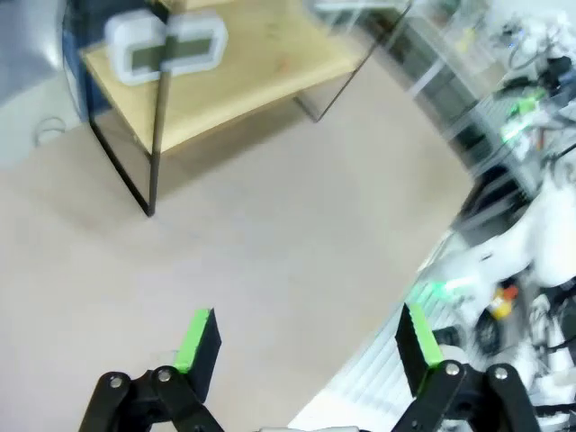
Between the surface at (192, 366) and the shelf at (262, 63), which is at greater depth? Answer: the shelf at (262, 63)
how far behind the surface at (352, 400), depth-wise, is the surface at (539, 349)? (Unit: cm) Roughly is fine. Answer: 18cm
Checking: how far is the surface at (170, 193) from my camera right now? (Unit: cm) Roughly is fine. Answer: 49cm
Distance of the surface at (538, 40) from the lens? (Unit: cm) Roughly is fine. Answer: 119cm
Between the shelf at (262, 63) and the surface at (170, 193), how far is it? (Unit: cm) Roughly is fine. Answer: 24cm
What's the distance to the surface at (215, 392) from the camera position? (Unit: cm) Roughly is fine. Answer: 41cm
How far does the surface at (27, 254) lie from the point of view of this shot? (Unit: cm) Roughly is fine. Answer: 36cm
